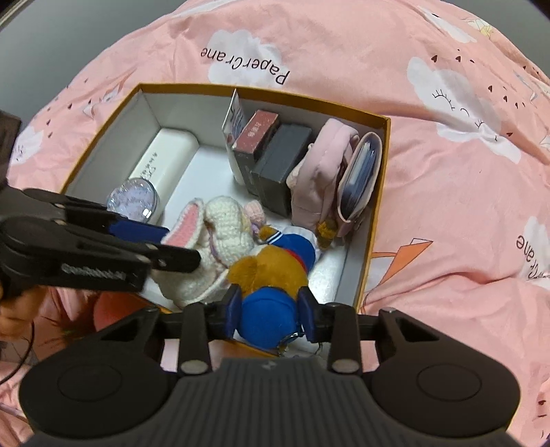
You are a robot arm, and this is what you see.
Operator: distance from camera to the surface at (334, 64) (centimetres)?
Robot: 29.9 cm.
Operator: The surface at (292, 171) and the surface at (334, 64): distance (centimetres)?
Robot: About 20.4 cm.
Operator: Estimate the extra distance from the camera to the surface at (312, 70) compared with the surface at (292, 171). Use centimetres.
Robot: Around 7.6 cm deeper.
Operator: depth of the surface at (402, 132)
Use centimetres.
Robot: Close to 29.1 cm.
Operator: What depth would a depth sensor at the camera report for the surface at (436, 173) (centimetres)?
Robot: Maybe 25.4 cm.
